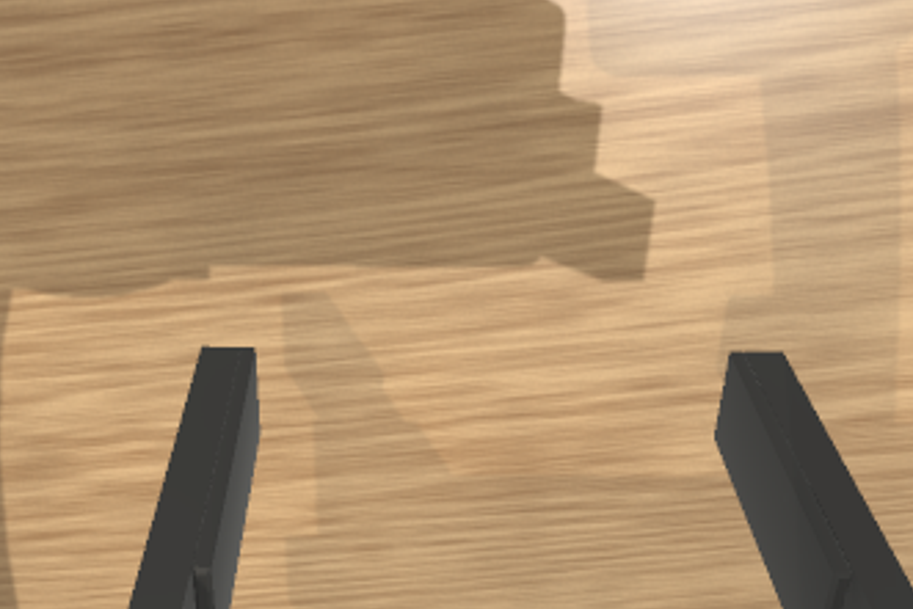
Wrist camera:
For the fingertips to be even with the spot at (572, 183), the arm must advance 37 millimetres.
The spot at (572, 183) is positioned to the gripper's right.
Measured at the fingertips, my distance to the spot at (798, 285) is 68 millimetres.
